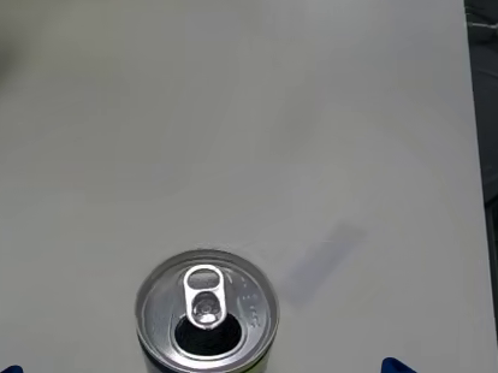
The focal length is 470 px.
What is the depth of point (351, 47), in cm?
46.4
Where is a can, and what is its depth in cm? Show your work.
Location: (206, 338)
Endpoints: (147, 365), (276, 332)
Size in pixels = sqrt((276 - 147)^2 + (365 - 332)^2) = 133 px
Actual size ≈ 4.6 cm
Depth = focal length * actual size / size in pixels = 470 * 4.6 / 133 = 16.3 cm
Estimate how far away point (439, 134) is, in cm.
38.6
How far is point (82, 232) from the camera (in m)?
0.322
